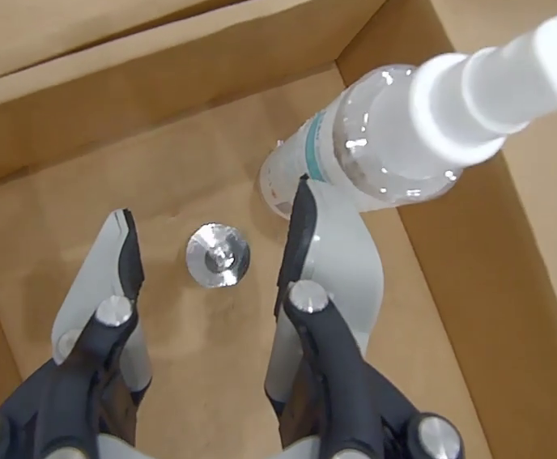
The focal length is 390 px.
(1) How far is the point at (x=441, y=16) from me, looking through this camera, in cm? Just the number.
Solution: 15.1
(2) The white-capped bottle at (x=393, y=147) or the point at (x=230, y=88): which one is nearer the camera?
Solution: white-capped bottle at (x=393, y=147)
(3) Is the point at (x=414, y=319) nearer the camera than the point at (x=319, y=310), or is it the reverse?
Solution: point at (x=319, y=310)
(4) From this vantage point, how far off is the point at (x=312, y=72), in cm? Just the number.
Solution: 20.4
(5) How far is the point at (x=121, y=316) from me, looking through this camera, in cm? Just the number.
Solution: 8.2
